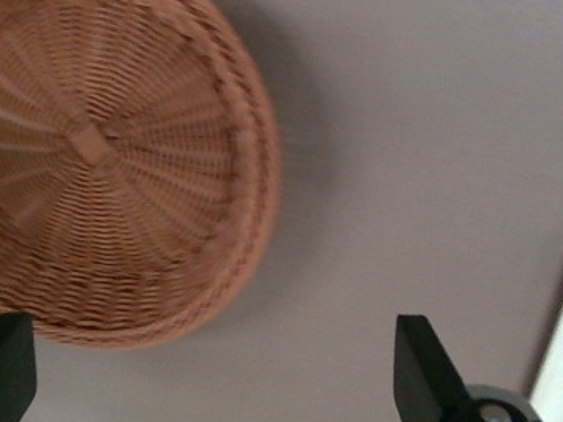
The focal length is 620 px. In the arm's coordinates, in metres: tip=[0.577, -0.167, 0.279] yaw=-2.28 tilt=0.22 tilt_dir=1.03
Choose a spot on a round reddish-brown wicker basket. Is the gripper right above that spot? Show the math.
Round reddish-brown wicker basket: pixel (79, 119)
Spot straight below the gripper: (331, 122)
Gap right in the picture ~ -0.186 m
Gap up in the picture ~ 0.000 m
Picture right, in the arm's axes = (cos(yaw), sin(yaw)) = (cos(-2.28), sin(-2.28)) = (-0.651, -0.759)
Picture up, in the arm's axes = (-sin(yaw), cos(yaw)) = (0.759, -0.651)
Move = gap right * picture right + gap up * picture up = -0.186 * (-0.651, -0.759) + 0.000 * (0.759, -0.651) = (0.121, 0.141) m
New position = tip + move = (0.577, -0.167) + (0.121, 0.141) = (0.698, -0.026) m
Distance to move = sqrt(0.121**2 + 0.141**2) = 0.186 m
Lined up (within 0.02 m)? 0.186 >= 0.02, so no
